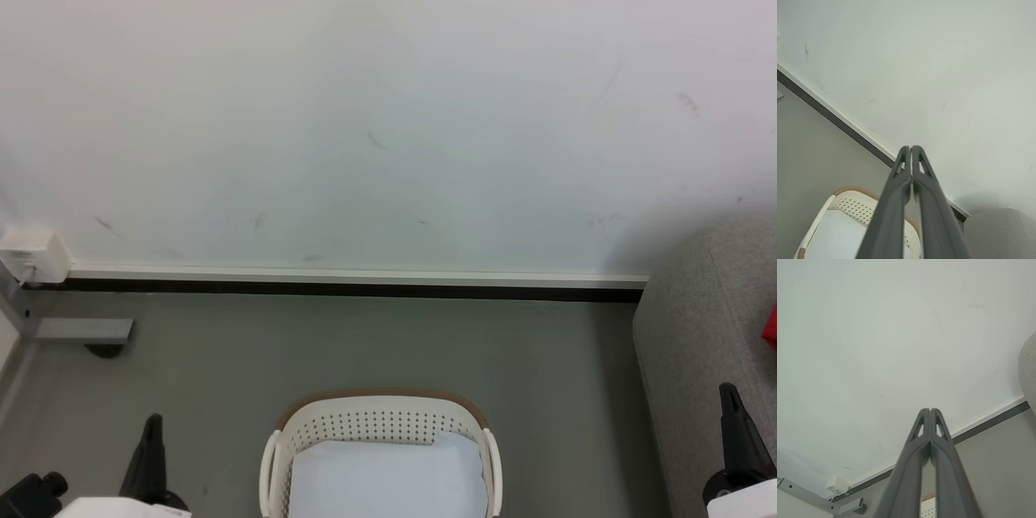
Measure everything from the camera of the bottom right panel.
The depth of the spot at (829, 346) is 60 centimeters.
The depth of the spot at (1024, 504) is 41 centimeters.
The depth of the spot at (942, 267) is 45 centimeters.
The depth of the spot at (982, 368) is 56 centimeters.
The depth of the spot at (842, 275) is 50 centimeters.
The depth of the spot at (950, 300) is 48 centimeters.
